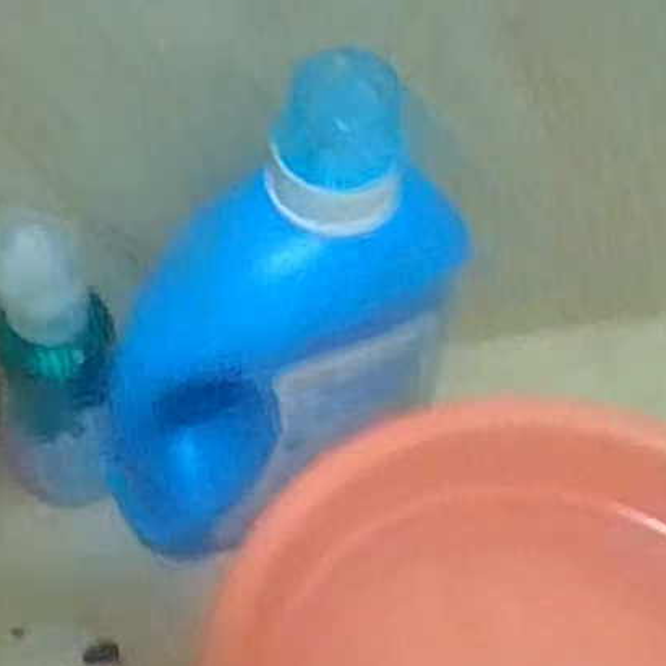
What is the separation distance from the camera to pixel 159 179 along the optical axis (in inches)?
23.21

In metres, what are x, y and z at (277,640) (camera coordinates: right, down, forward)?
(-0.030, 0.167, 0.590)

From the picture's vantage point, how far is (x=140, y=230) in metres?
0.610

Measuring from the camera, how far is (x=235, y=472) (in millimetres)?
602

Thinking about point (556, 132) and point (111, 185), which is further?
point (556, 132)

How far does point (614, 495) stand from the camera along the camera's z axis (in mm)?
609

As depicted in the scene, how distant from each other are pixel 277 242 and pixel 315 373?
7.0cm

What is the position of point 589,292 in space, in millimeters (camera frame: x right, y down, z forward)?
(172, -26, 775)

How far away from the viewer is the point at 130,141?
0.571m

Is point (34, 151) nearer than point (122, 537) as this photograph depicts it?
Yes

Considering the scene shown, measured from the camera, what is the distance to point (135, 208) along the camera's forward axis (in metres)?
0.600

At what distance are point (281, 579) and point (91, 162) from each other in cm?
24.1

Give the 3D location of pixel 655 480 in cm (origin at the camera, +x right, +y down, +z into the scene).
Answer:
(17.2, 8.0, 60.6)

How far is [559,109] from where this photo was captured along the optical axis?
0.629 metres

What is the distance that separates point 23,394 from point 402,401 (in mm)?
206

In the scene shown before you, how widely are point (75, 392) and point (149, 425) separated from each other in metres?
0.043

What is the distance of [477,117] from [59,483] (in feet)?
1.019

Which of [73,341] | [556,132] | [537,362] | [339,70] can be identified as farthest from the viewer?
[537,362]

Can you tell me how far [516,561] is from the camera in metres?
0.611

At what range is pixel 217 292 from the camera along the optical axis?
1.797ft

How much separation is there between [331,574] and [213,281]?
17.4 centimetres

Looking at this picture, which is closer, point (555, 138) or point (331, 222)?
point (331, 222)

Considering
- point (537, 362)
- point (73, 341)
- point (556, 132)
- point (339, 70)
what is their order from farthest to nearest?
point (537, 362), point (556, 132), point (73, 341), point (339, 70)
